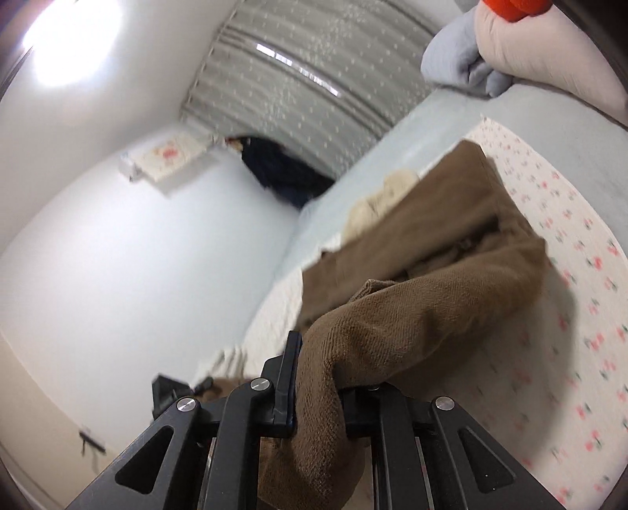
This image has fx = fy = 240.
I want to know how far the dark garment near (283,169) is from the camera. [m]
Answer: Approximately 2.305 m.
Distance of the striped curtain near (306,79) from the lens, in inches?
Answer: Approximately 67.3 in.
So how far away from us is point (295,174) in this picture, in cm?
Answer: Approximately 234.0 cm.
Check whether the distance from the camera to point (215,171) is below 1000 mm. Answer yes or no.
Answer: No.
